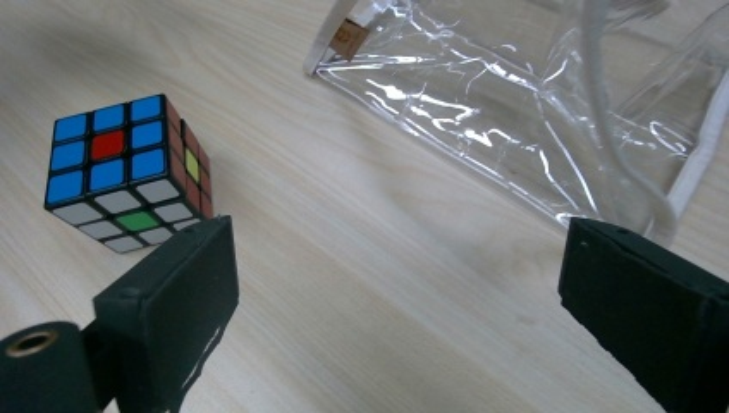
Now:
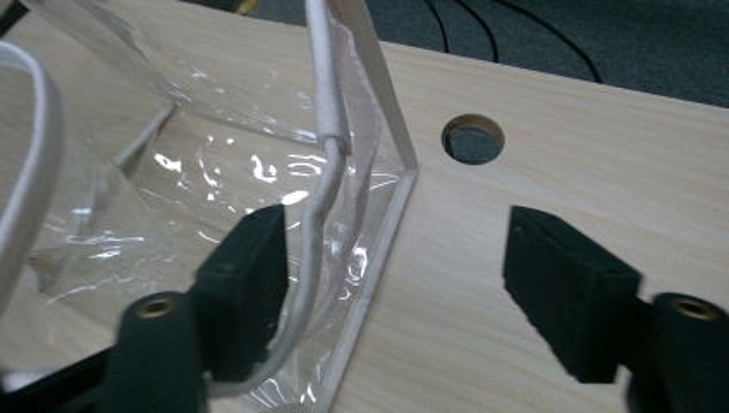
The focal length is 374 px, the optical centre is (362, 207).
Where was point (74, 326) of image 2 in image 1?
[225, 53]
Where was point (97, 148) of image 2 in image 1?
out of view
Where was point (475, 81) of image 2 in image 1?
out of view
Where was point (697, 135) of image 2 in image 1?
out of view
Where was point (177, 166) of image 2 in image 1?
out of view
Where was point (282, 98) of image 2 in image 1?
out of view
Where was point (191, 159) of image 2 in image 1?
out of view
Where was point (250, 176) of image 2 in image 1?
out of view
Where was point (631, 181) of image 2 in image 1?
out of view
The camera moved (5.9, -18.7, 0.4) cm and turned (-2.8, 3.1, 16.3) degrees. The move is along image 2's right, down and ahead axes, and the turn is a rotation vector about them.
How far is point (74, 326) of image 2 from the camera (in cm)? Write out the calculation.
Same point in image 1: (225, 53)
Lens distortion: small
With the camera's turn undone = (225, 53) rotated by (2.8, -3.1, -16.3) degrees = (156, 77)
Parallax in y = 77 - 326 = -249 px
Pixels from centre = 77 - 207 = -130 px
Depth = (focal length * move down - pixels from centre * move ahead) / parallax = (374 * (-18.7) - (-130) * 0.4) / (-249) = (-6993.8 - (-52)) / (-249) = -6941.8 / (-249) = 27.9 cm
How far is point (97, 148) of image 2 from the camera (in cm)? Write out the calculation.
Same point in image 1: out of view, so can't triangulate
Depth ~ 35.0 cm
